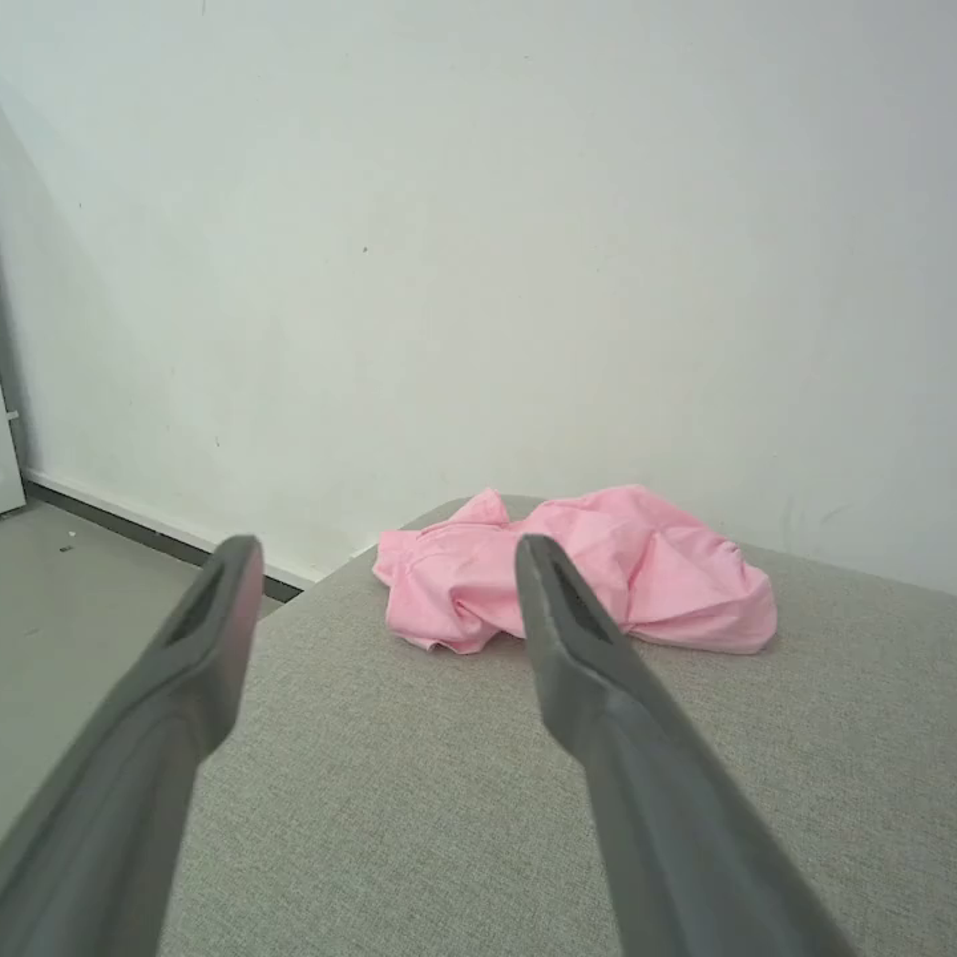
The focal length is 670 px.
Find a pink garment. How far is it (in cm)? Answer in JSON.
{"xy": [685, 593], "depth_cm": 37.2}
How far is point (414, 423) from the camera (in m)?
0.872
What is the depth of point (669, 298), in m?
0.648
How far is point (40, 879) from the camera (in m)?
0.053
